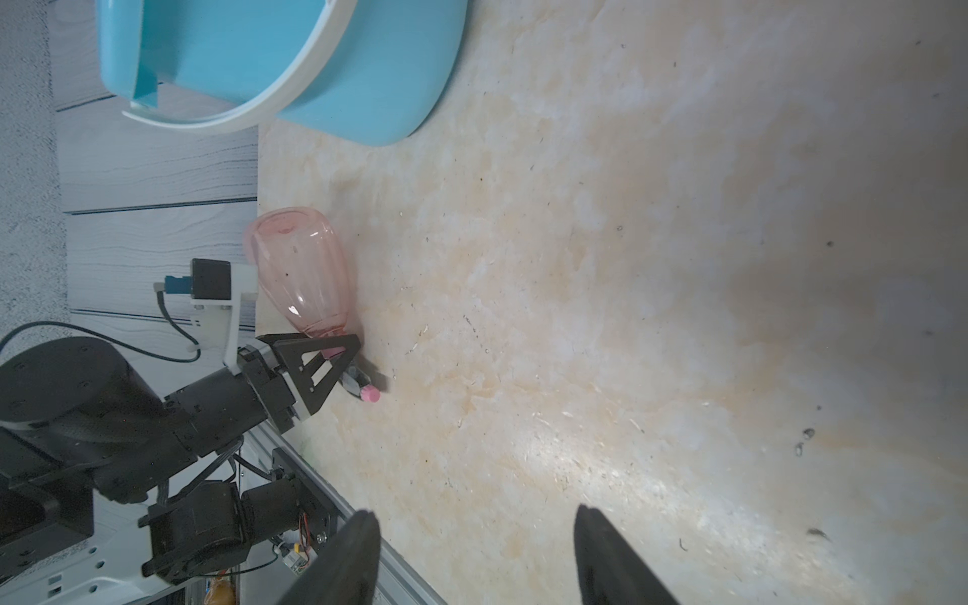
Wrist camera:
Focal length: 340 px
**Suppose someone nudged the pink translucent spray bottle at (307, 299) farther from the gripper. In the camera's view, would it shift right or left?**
left

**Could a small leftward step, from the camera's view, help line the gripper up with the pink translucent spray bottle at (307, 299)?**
yes

